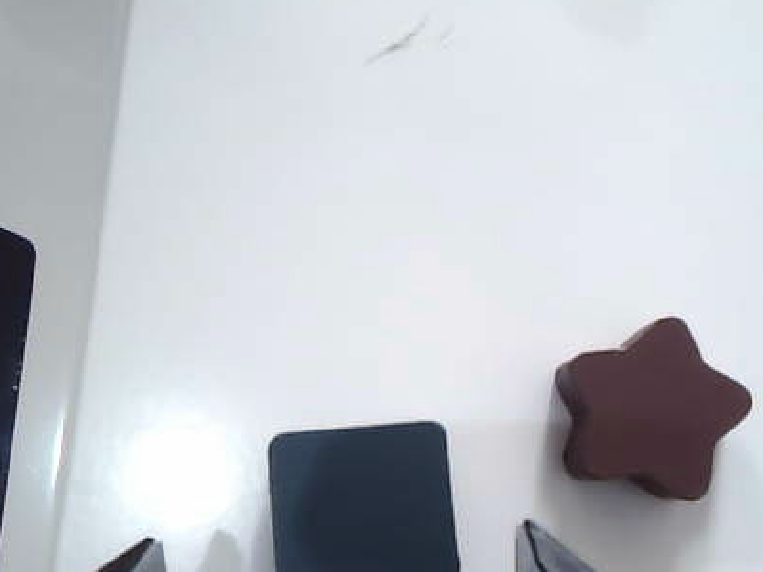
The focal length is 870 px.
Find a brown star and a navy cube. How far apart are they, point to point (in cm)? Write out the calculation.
Brown star: pixel (653, 412), depth ≈ 15.6 cm
Navy cube: pixel (364, 517), depth ≈ 15.3 cm
Difference in the image plane ≈ 5.5 cm
Depth difference = 15.6 − 15.3 = 0.3 cm
Total distance = √(difference in the image plane² + depth difference²) = √(5.5² + 0.3²) = 5.5 cm
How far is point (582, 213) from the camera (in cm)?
16.9
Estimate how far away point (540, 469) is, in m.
0.17
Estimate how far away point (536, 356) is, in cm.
16.7
